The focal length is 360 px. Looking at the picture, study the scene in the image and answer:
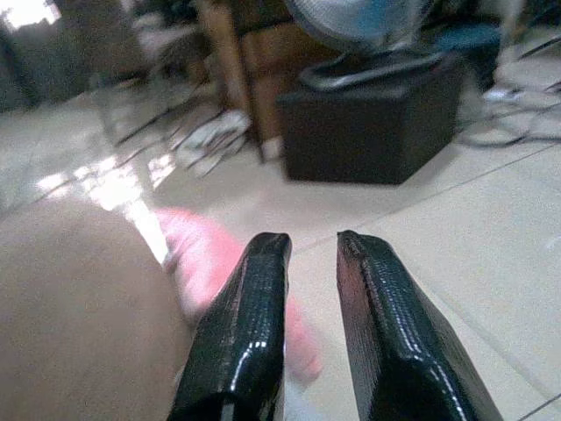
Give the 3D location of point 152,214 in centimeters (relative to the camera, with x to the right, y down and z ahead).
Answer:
(-23.0, 0.6, 63.2)

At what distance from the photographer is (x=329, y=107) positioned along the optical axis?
99.8 centimetres

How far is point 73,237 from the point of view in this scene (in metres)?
0.52

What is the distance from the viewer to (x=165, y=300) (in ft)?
1.52

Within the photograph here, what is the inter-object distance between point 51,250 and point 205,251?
207 millimetres

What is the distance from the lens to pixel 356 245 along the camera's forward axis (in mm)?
83

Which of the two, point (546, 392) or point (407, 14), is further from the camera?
point (407, 14)

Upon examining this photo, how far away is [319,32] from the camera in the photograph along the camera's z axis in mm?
975

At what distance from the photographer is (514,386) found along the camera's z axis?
2.132ft

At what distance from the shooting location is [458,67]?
108.7cm

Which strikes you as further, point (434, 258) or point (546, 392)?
point (434, 258)

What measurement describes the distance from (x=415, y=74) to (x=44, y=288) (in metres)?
0.99

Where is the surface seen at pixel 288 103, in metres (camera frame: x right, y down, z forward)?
(0.018, -0.307, 1.028)

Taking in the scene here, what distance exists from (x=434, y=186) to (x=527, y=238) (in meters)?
0.28

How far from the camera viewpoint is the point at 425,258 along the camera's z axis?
2.904ft

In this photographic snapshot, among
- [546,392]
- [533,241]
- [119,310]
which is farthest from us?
[533,241]

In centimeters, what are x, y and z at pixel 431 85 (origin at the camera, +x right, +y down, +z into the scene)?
(42.1, -35.4, 100.6)

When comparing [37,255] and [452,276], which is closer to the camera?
[37,255]

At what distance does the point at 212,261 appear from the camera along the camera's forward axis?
522mm

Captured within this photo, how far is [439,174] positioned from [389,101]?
1.090 feet

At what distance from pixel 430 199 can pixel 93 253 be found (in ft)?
2.90

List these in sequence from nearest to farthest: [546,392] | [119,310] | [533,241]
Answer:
[119,310], [546,392], [533,241]

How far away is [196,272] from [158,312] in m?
0.08
